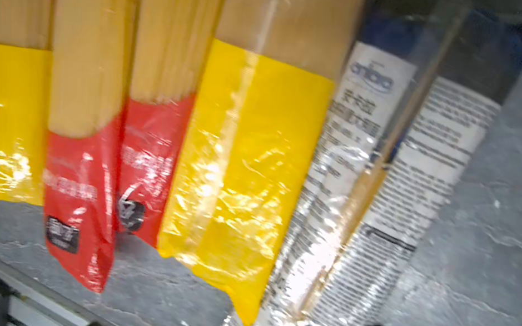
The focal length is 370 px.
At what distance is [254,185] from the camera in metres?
0.24

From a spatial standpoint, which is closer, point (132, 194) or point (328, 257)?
point (328, 257)

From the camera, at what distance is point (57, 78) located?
265mm

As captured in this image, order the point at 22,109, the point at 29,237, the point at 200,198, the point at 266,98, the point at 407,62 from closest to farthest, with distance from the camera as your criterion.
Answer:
the point at 407,62
the point at 266,98
the point at 200,198
the point at 22,109
the point at 29,237

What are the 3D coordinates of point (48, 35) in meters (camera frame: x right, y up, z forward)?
(-0.166, 0.092, 0.275)

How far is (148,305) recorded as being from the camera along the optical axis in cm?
32.2

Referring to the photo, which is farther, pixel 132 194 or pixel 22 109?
pixel 22 109

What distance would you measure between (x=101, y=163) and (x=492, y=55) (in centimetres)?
24.6

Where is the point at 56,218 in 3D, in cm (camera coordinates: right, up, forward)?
(-16.2, -4.0, 29.1)

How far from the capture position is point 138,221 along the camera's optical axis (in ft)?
0.85

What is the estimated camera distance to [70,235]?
286 mm

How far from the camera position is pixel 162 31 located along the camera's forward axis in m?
0.23

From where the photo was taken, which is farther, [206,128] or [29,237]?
[29,237]

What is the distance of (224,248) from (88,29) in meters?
0.17

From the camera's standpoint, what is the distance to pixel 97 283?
0.28 metres

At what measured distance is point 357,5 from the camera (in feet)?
0.67

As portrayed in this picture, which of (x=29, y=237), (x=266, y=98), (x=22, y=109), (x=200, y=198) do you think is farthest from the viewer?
(x=29, y=237)

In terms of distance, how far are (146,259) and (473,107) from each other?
0.841 ft

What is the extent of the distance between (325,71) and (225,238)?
11.9 centimetres

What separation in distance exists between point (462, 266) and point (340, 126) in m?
0.11

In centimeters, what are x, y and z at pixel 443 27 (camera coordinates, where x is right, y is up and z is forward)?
(9.3, 6.5, 19.2)

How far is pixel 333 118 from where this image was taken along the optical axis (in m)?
0.22

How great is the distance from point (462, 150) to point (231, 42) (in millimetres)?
140
